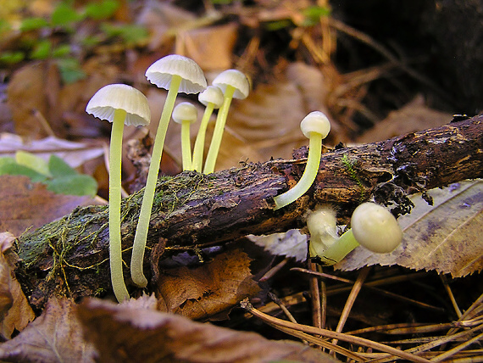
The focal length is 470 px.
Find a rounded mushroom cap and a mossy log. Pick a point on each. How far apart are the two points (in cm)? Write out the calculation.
Rounded mushroom cap: at (120, 102), depth ≈ 10.2 cm
Mossy log: at (242, 207), depth ≈ 11.3 cm
Gap in the image plane ≈ 3.6 cm
Depth gap = 11.3 − 10.2 = 1.1 cm
Distance = √(gap in the image plane² + depth gap²) = √(3.6² + 1.1²) = 3.8 cm
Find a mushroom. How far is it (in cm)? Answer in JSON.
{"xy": [174, 83], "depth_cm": 11.1}
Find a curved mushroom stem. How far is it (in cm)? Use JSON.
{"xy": [151, 186], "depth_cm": 10.9}
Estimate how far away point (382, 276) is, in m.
0.132
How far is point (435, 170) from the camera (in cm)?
11.5
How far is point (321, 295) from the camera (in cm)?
12.7
